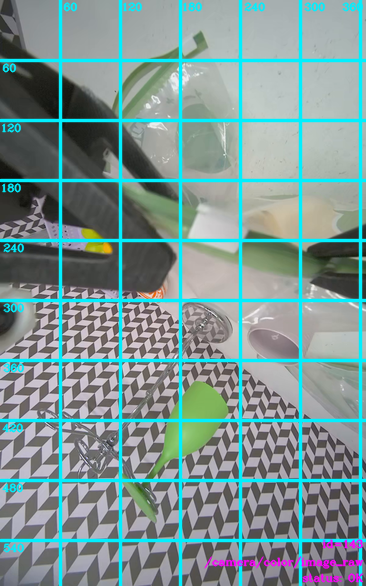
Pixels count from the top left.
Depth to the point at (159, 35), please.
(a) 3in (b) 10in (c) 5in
(b)

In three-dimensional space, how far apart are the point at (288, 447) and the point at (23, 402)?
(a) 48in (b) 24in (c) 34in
(b)

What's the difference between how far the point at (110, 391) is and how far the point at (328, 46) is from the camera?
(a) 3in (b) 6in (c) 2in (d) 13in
(d)

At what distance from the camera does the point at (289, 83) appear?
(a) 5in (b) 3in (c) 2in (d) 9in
(d)

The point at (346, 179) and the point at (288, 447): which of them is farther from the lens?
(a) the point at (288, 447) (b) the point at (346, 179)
(a)

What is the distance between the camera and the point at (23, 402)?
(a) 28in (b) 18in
(b)

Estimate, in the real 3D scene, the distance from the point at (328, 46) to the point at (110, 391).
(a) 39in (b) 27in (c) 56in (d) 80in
(b)

